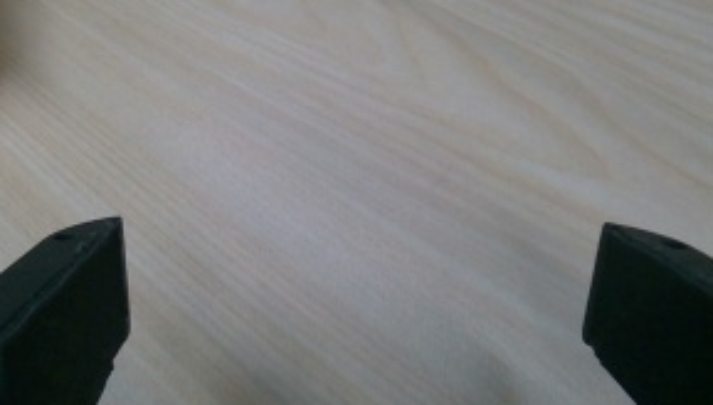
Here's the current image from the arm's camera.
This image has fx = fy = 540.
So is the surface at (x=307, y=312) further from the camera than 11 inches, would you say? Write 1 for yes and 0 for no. 0
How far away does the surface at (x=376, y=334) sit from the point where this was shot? around 5.0 inches
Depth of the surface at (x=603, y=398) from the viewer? around 4.8 inches
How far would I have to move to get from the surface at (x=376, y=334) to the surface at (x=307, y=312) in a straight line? around 0.7 inches
